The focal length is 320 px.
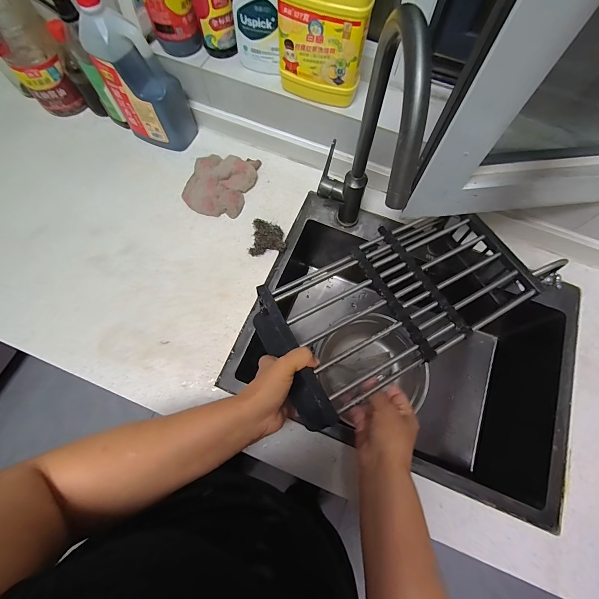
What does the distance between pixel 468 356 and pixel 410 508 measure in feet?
2.49

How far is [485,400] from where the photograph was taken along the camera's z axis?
2.447 ft

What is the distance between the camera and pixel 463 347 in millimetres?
981

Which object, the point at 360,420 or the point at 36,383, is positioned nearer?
the point at 360,420

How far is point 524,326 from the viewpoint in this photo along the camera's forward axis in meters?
0.77

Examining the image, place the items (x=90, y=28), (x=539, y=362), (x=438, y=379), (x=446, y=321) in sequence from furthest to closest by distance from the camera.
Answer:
(x=438, y=379) > (x=539, y=362) > (x=90, y=28) > (x=446, y=321)

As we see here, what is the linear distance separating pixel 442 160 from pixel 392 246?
0.14m

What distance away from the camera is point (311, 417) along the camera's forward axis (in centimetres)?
44.1

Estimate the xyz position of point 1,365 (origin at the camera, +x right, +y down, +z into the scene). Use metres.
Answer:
(-1.182, 0.260, 1.299)

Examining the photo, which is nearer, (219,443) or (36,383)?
(219,443)

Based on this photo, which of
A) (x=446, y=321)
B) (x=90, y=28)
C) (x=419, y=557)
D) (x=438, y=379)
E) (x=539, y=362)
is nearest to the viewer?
(x=419, y=557)

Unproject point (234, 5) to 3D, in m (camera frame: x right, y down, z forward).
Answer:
(-0.113, -0.511, 0.534)

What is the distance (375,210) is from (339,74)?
0.27m

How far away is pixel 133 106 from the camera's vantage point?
0.63 m

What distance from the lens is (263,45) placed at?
0.58 m

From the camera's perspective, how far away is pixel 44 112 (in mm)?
775

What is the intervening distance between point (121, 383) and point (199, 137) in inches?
22.10

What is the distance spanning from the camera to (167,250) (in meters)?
0.64

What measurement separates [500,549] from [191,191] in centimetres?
84.0

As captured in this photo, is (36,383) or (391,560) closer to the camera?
(391,560)

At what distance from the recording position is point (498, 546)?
0.49m

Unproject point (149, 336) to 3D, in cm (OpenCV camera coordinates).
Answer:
(-27.1, 6.6, 58.1)

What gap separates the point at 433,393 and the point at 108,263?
972 millimetres
